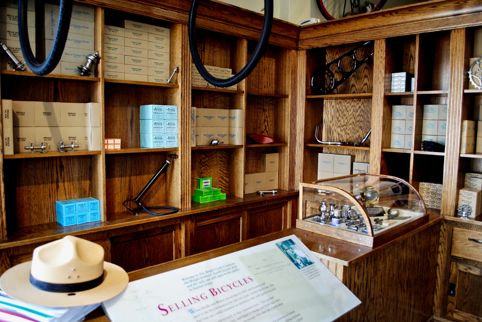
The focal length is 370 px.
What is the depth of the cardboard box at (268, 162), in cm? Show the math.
Edges: (269, 153), (269, 171)
Real size ~ 19.4 cm
Size in the image = 171 - 153 = 18 px
Distance from the camera = focal length * real size / size in the image = 370 * 19.4 / 18 = 398.8 cm
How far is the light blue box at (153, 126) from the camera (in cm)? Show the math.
Edges: (139, 126), (164, 126)
Real size ~ 19.4 cm
Size in the image = 164 - 139 = 25 px
Distance from the camera = focal length * real size / size in the image = 370 * 19.4 / 25 = 287.1 cm
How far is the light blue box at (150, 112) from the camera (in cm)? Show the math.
Edges: (139, 112), (164, 112)
Real size ~ 19.2 cm
Size in the image = 164 - 139 = 25 px
Distance from the camera = focal length * real size / size in the image = 370 * 19.2 / 25 = 284.2 cm
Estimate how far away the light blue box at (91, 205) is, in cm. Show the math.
Edges: (83, 200), (98, 200)
Real size ~ 10.5 cm
Size in the image = 98 - 83 = 15 px
Distance from the camera = focal length * real size / size in the image = 370 * 10.5 / 15 = 259.0 cm
